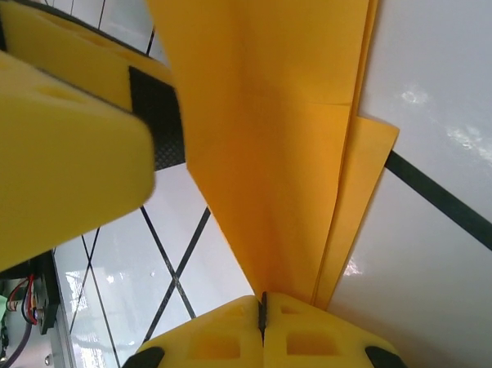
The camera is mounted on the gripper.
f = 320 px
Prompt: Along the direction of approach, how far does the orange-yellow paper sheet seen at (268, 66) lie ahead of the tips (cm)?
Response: Roughly 3.2 cm.

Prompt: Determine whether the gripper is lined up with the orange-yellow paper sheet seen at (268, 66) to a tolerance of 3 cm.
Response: No.

